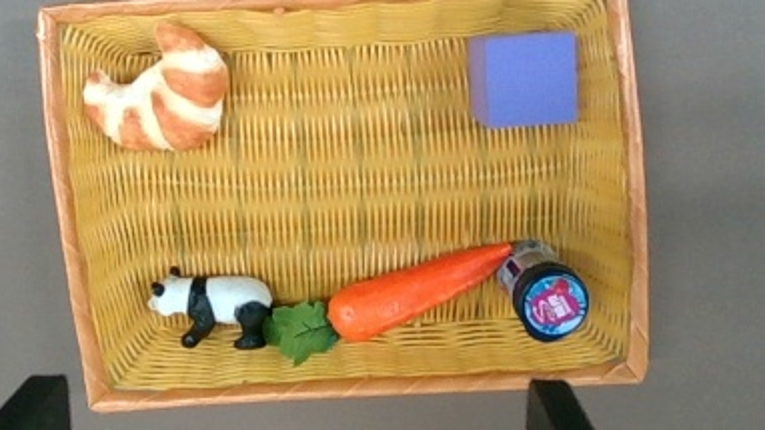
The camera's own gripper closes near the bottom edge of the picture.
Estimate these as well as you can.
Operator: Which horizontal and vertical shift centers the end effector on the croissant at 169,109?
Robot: Correction is 11 cm left and 5 cm up.
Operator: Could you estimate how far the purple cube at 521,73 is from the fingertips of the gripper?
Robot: 39 cm, roughly.
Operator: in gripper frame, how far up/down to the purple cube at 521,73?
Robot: Move 7 cm up.
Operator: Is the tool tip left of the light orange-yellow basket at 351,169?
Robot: Yes.
